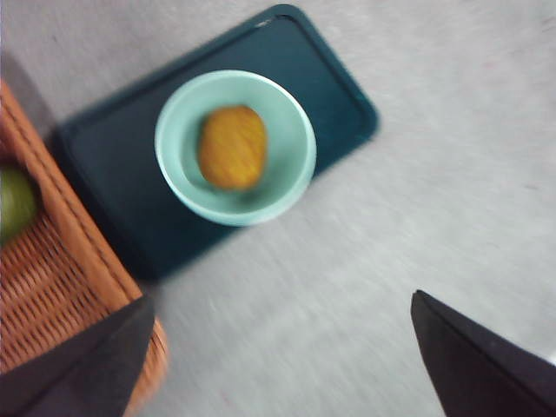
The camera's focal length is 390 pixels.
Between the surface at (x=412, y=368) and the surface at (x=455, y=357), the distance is 28 cm.
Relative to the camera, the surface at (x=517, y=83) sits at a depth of 42 cm.
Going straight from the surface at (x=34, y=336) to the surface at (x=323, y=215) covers 26 cm.
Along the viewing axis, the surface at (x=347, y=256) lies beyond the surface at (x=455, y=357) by 26 cm.
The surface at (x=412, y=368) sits 34 cm from the camera.
